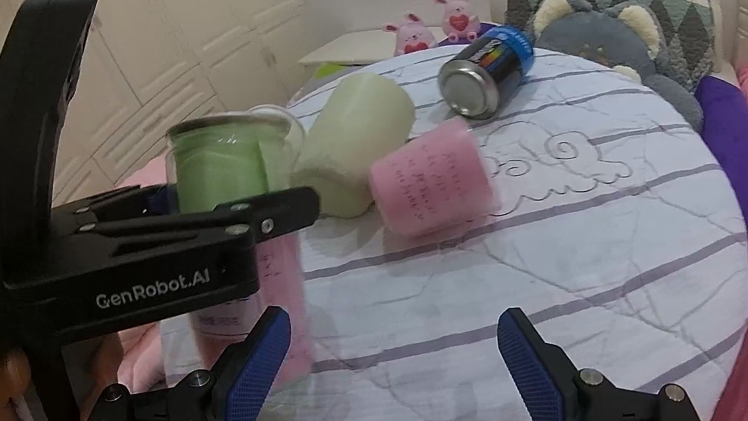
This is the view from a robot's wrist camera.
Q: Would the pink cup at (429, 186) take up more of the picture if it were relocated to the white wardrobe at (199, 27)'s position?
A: no
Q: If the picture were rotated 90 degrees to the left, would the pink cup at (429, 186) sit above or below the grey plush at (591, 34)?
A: below
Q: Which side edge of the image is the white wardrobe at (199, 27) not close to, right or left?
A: right
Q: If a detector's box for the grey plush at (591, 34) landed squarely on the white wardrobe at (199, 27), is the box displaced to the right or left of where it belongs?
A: left
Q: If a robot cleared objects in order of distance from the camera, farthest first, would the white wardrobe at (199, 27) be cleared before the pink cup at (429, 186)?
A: yes
